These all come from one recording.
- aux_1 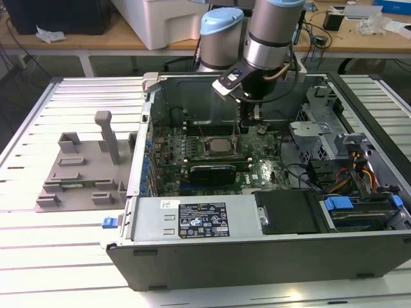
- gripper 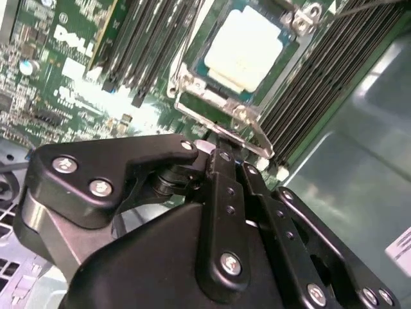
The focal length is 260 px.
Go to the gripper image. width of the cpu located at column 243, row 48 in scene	4.3 centimetres
